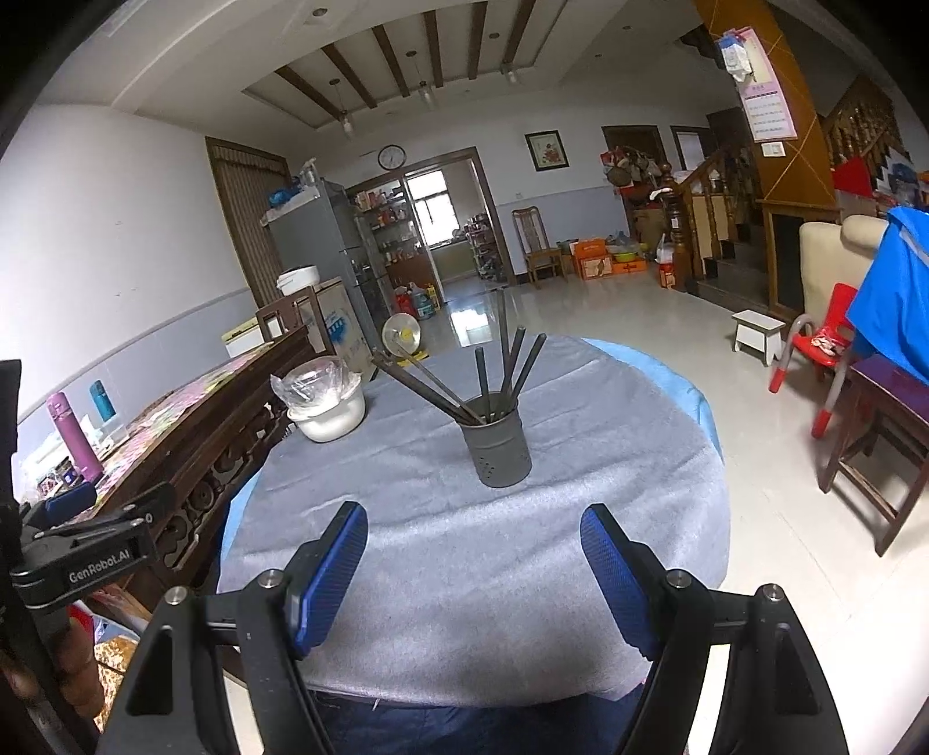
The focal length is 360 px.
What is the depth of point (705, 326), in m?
1.972
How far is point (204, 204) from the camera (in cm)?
168.6
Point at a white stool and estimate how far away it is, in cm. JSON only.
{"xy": [759, 331], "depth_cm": 135.5}
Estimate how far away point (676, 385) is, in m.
0.508
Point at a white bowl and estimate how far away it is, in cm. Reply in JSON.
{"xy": [346, 415], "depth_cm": 69.7}
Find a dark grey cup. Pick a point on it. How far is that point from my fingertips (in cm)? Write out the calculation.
Where the fingertips would meet: pixel (472, 508), depth: about 12.9 cm
Dark grey cup: pixel (498, 446), depth: about 41.7 cm
Ahead = object depth - fingertip depth = 41.7 - 12.9 = 28.8 cm
Right of the fingertips: about 3.3 cm
Down from the fingertips: about 0.7 cm
Total distance = sqrt(ahead^2 + right^2 + down^2) = sqrt(28.8^2 + 3.3^2 + 0.7^2) = 29.0 cm
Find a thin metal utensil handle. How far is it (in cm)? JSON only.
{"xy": [485, 402], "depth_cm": 43.2}
